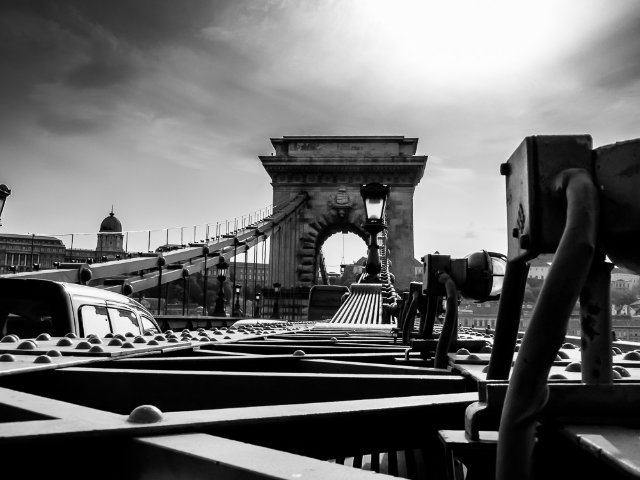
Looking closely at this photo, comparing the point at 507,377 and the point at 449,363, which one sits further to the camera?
the point at 449,363

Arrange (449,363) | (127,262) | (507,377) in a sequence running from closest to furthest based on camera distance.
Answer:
(507,377)
(449,363)
(127,262)

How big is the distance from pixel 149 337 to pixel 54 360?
48.1 inches

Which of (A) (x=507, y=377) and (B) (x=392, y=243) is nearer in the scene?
(A) (x=507, y=377)

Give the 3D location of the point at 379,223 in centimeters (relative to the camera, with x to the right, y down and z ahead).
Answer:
(100, -27, 939)

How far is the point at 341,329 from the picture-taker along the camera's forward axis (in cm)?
566

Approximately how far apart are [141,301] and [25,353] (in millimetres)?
31508

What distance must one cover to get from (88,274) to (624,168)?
12529 millimetres

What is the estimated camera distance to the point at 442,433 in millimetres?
834

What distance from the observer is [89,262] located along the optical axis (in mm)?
14672

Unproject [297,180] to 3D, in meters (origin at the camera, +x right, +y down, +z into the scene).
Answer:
(-1.34, -3.54, 33.31)

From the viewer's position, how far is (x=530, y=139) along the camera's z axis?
2.77ft

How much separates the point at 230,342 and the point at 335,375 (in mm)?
1753

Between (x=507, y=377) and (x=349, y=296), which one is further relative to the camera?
(x=349, y=296)

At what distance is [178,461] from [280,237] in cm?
3293

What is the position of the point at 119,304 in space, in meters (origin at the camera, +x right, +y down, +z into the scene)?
(-1.96, 0.63, 5.49)

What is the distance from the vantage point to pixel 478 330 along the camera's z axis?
9930mm

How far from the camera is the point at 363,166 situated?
107 ft

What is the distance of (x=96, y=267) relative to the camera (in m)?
13.6

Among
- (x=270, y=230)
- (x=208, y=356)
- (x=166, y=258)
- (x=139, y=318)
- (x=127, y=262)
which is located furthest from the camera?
(x=270, y=230)

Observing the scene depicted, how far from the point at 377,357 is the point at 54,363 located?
1.24 m

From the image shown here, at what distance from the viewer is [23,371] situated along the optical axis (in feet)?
4.99

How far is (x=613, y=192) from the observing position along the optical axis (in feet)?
2.52
